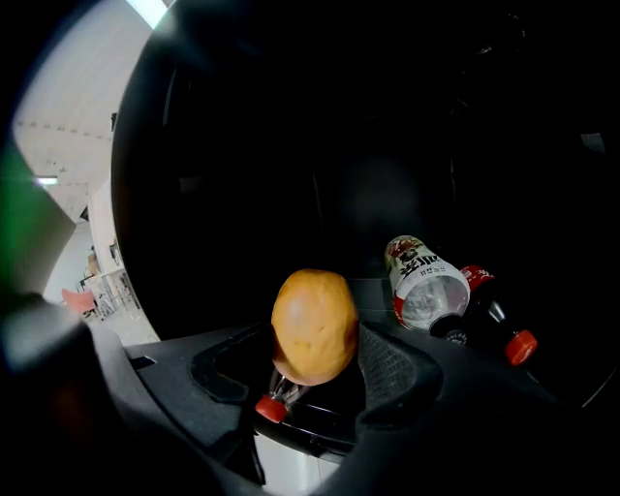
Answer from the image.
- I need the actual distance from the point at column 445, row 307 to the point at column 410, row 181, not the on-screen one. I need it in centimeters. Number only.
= 24.1
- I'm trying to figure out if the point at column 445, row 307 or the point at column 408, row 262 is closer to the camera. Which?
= point at column 445, row 307
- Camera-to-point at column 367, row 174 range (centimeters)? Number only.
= 26.8
